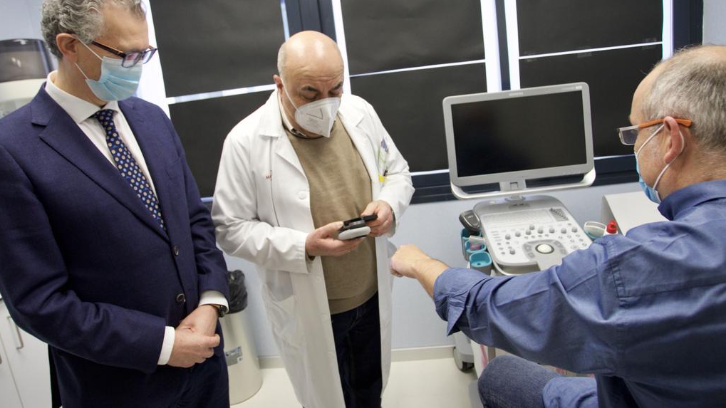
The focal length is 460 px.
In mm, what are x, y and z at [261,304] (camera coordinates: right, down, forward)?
(-548, 542, 2538)

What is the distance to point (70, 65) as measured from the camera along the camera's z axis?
103 centimetres

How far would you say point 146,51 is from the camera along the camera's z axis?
43.3 inches

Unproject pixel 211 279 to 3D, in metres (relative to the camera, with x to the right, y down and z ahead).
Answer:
(-0.41, 0.20, 1.27)

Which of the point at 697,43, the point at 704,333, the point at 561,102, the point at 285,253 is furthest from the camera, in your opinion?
the point at 697,43

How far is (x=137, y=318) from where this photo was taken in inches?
41.3

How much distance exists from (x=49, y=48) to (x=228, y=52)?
1.28 meters

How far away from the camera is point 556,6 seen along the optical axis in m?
2.05

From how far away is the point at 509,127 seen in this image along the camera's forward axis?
173cm

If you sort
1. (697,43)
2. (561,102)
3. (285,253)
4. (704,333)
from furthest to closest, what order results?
(697,43), (561,102), (285,253), (704,333)

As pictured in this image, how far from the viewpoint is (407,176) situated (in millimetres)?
1652

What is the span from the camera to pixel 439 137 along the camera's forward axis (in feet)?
7.37

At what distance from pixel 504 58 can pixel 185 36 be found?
5.03 feet

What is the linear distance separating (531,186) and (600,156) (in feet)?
1.14

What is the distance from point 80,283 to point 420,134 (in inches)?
62.8

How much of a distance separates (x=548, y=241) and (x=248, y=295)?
160 cm

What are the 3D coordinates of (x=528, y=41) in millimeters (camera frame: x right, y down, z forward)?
(767, -753, 2106)

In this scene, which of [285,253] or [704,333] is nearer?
[704,333]

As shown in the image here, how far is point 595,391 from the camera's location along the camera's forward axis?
1.06m

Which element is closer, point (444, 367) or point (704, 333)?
point (704, 333)

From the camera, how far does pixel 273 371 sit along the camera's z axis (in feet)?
8.51

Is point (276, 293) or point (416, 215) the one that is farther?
point (416, 215)

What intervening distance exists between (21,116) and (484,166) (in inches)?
55.4
